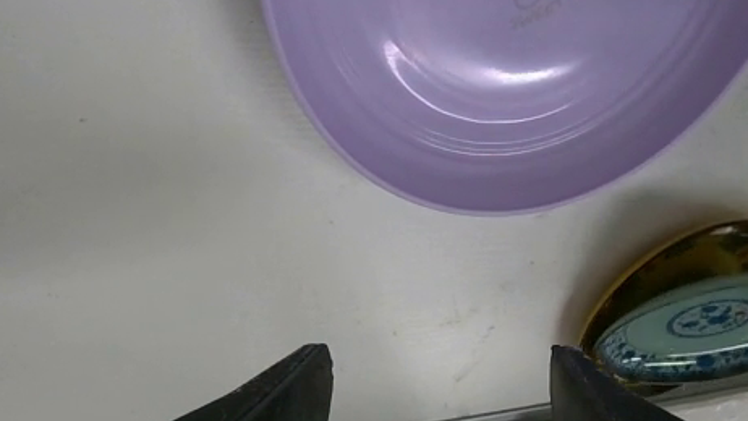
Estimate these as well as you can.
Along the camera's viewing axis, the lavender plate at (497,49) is twenty-four centimetres out.
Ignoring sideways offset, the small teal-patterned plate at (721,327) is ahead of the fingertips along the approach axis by fifteen centimetres.
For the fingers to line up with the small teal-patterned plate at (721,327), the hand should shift seventeen centimetres right.
